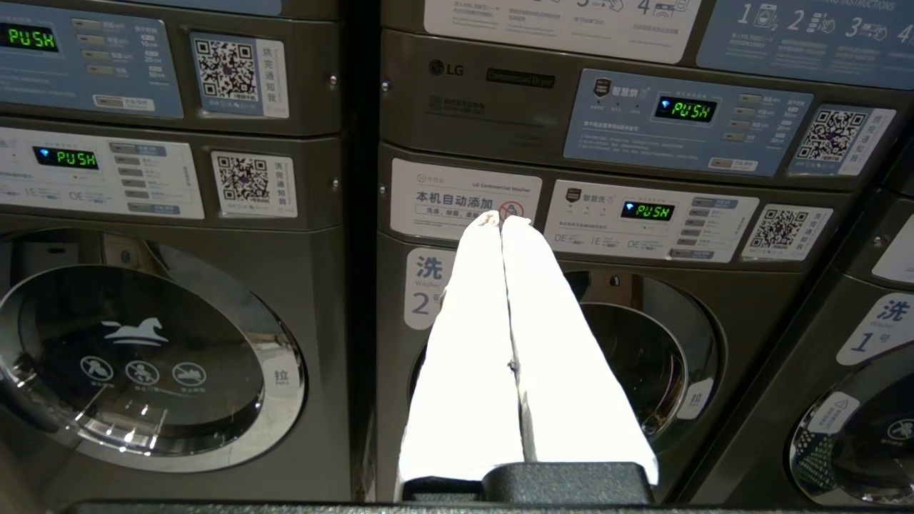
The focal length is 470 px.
Operator: Quick check: width of the square code sticker at x=255, y=177 in cm? Just the number.
Robot: 10.0
Operator: distance camera the QR sticker at x=836, y=126
[cm] Just the number.
Robot: 57.2
Operator: Guess how far the square code sticker at x=255, y=177 is from the lens. [cm] Just the number.
Robot: 60.2
